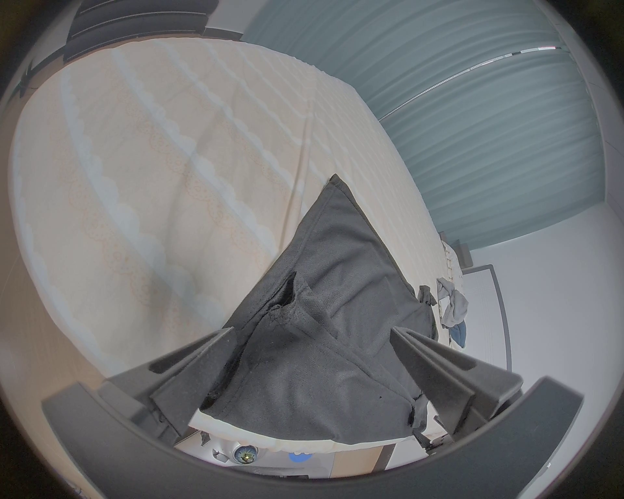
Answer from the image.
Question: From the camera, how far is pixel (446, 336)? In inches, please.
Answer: 26.5 in

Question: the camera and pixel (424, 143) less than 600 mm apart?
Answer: No

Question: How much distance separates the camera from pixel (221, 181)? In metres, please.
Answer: 0.132 m

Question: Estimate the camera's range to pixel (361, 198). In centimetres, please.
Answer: 31.7 cm

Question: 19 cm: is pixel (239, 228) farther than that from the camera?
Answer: No

